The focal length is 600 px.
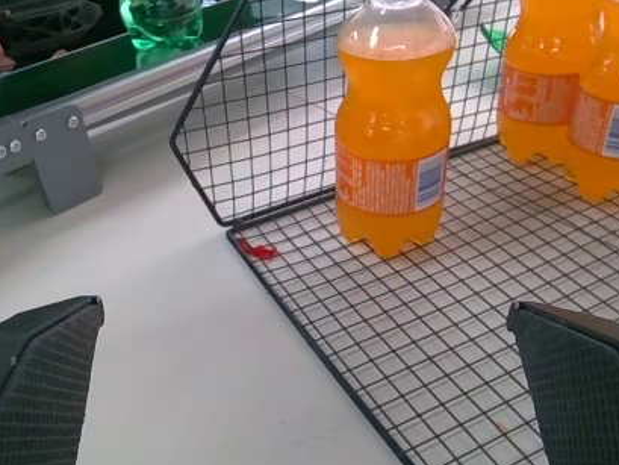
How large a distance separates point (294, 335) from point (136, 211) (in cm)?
16.9

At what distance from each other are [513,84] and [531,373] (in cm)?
34.8

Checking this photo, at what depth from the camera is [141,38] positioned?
1.577ft

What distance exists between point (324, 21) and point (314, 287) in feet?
0.981

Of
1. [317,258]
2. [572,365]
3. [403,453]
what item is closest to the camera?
[572,365]

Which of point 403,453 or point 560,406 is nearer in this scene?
point 560,406

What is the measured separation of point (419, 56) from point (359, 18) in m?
0.036

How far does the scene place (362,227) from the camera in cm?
34.7

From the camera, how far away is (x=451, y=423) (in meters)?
0.261

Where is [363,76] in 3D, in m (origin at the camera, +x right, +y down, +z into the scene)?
(0.026, -0.076, 0.302)

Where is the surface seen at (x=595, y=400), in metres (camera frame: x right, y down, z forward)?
(0.037, 0.022, 0.078)

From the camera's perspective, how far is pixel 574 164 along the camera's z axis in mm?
387

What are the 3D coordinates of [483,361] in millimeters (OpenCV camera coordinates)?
(83, 62, 289)

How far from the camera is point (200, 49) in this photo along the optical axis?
1.555 ft

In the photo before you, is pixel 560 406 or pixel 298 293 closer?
pixel 560 406

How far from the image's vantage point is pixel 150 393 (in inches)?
10.94

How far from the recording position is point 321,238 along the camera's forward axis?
1.237ft

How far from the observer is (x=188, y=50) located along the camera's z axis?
469 mm

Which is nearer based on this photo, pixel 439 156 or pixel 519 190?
pixel 439 156

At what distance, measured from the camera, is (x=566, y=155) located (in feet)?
1.296

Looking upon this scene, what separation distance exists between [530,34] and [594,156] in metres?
0.086

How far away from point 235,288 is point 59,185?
0.531 feet

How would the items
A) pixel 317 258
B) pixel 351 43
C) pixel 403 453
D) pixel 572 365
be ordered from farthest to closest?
1. pixel 317 258
2. pixel 351 43
3. pixel 403 453
4. pixel 572 365
